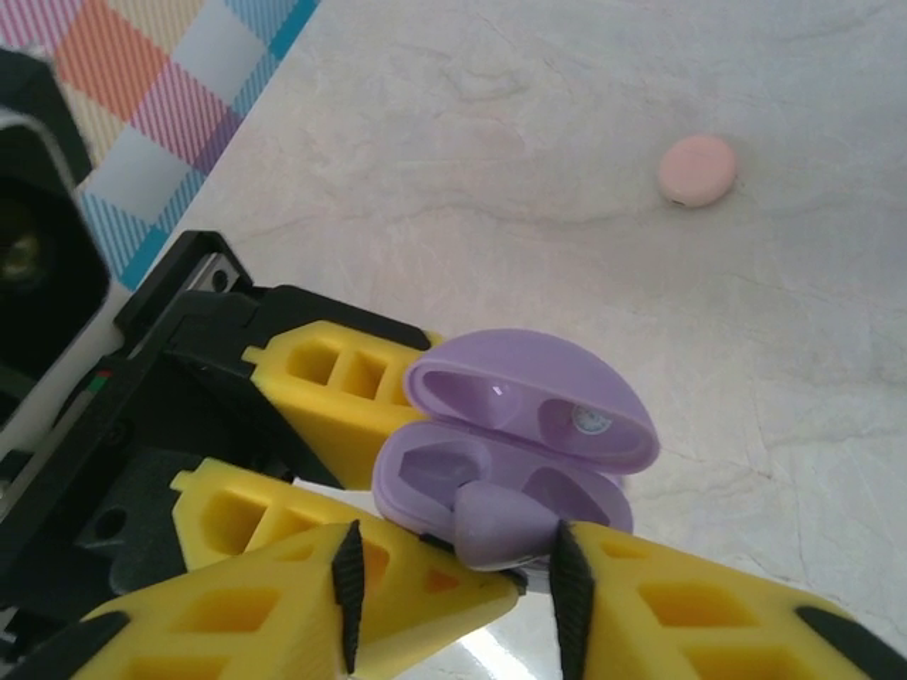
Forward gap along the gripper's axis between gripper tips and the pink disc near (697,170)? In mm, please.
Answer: 314
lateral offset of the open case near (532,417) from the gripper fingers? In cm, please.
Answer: right by 1.4
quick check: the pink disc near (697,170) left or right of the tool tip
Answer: right
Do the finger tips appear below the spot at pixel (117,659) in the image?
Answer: no
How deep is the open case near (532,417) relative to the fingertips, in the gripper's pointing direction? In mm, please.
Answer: 19
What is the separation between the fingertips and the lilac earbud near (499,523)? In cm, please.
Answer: 0.9
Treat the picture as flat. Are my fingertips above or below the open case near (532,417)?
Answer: below
